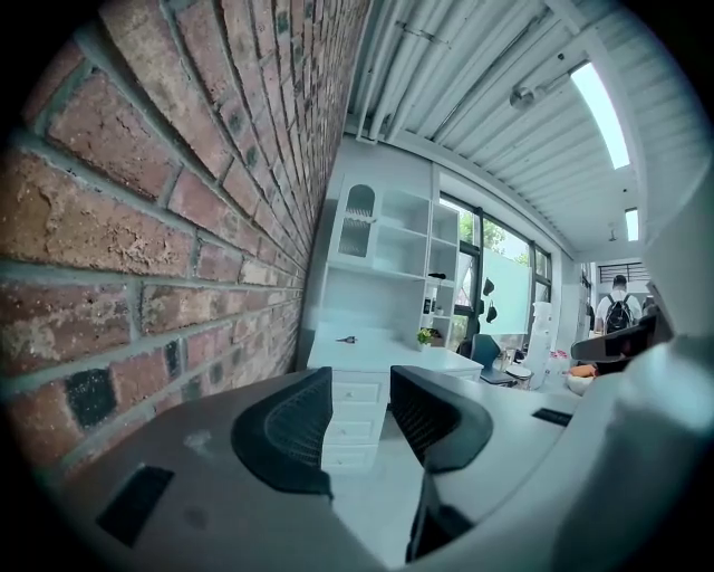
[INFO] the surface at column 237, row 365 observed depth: 273 mm.
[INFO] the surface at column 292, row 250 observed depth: 630 mm.
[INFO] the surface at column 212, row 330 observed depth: 194 mm.
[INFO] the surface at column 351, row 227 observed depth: 1050 mm.
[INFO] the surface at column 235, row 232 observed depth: 223 mm.
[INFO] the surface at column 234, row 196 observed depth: 193 mm.
